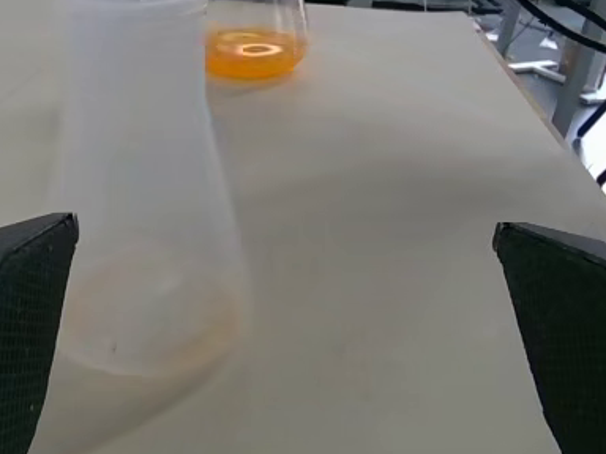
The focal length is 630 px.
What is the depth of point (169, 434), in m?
0.184
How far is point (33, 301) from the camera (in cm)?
8.2
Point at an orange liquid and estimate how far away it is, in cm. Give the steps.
Pixel: (240, 54)
Edge pixels: (257, 29), (257, 79)
Size in the image = 79 − 29 = 50 px
Real size ≈ 3.5 cm
Distance = focal length × real size / size in the image = 630 × 3.5 / 50 = 44.1 cm
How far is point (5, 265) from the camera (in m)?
0.074
